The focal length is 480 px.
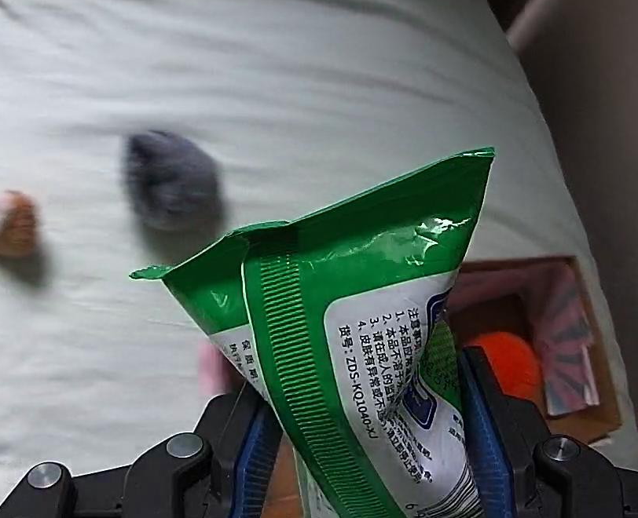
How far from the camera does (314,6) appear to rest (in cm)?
54.5

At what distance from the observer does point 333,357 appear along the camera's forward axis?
3.27 inches

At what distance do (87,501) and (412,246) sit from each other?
75 mm

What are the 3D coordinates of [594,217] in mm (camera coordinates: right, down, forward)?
(434, -64, 670)

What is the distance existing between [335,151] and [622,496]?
17.62 inches

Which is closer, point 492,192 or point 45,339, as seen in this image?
point 45,339

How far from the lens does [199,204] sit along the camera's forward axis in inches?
15.14

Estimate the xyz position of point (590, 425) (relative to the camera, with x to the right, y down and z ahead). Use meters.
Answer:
(0.227, 0.146, 0.345)

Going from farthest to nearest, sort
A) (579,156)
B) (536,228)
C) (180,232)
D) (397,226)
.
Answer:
(579,156) → (536,228) → (180,232) → (397,226)

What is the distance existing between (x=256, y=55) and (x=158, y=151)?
201 mm

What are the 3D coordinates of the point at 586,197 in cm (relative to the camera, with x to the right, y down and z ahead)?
(42.6, -9.8, 68.1)

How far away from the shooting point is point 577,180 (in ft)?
2.293

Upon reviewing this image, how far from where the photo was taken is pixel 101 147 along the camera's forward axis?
414mm

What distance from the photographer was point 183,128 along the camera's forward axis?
1.450 feet

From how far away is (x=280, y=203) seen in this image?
442 millimetres

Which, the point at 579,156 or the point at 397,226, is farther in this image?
the point at 579,156

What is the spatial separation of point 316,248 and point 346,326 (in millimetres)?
15

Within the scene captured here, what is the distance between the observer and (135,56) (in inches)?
17.98

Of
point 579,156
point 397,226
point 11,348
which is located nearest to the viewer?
point 397,226

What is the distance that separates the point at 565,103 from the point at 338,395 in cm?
79.5

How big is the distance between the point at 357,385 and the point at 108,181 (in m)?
0.390

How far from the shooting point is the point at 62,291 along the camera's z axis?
359 mm

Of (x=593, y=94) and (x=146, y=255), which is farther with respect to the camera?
(x=593, y=94)
